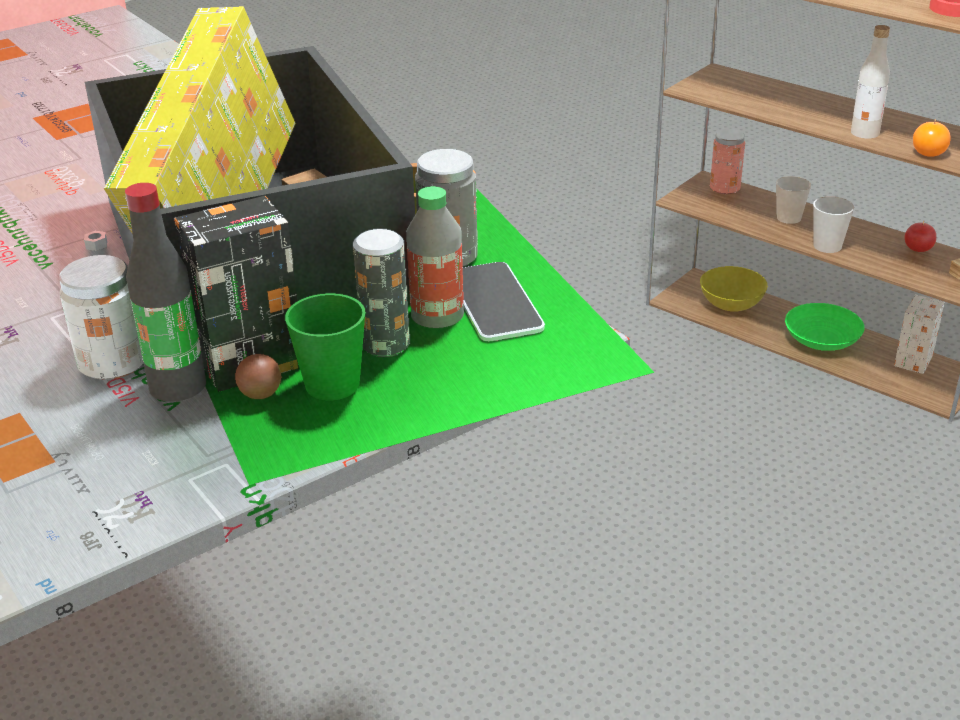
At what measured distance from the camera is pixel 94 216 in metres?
1.677

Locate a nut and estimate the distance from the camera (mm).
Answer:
[95, 240], 1595 mm

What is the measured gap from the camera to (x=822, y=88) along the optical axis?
14.376ft

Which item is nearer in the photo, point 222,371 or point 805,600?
point 222,371

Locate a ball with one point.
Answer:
(258, 376)

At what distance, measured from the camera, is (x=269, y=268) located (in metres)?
1.297

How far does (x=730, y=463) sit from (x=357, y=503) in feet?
2.612

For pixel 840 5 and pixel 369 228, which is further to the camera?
pixel 840 5

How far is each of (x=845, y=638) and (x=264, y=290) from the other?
1450mm

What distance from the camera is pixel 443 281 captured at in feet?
4.612

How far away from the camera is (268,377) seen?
1306 millimetres

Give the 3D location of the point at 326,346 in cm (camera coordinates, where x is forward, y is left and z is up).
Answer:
(127.7, 15.4, 1.4)

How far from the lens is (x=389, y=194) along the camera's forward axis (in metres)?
1.403

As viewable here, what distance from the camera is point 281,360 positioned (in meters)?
1.361

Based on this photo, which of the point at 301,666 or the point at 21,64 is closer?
the point at 21,64

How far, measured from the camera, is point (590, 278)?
336.5cm

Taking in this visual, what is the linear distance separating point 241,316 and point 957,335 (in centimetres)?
228.6

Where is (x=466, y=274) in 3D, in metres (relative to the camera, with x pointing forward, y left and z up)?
(1.519, 0.016, 0.102)

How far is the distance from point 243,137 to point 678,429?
155.3cm
